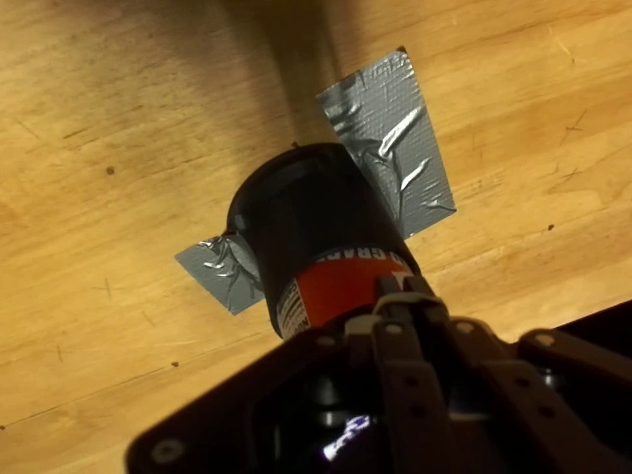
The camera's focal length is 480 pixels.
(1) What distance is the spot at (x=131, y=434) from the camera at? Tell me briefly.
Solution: The depth of the spot at (x=131, y=434) is 15.8 in.
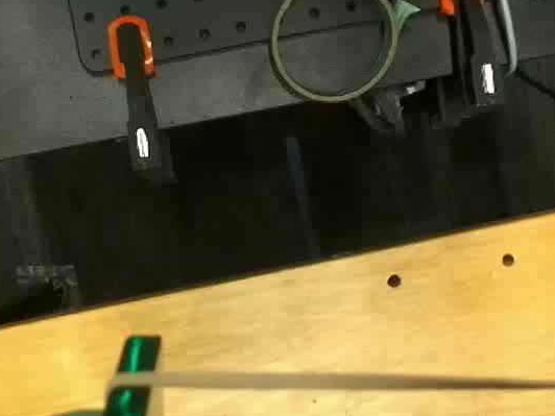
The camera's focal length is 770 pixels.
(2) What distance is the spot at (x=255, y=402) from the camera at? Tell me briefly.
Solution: The depth of the spot at (x=255, y=402) is 21.5 in.
